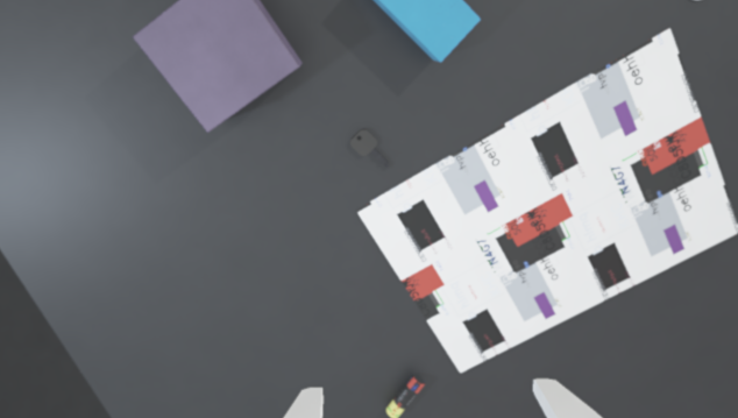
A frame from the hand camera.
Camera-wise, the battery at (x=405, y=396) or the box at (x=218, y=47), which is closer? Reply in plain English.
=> The box is closer to the camera.
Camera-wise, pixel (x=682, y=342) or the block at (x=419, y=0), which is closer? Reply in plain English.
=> The block at (x=419, y=0) is closer to the camera.
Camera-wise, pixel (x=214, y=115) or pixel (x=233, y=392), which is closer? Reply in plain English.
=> Pixel (x=214, y=115) is closer to the camera.
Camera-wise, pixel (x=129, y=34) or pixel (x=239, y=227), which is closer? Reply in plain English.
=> Pixel (x=129, y=34) is closer to the camera.
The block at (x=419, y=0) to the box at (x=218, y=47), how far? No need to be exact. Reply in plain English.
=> Best guess: 6 inches.
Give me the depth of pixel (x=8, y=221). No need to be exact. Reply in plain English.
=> 17 inches, roughly.
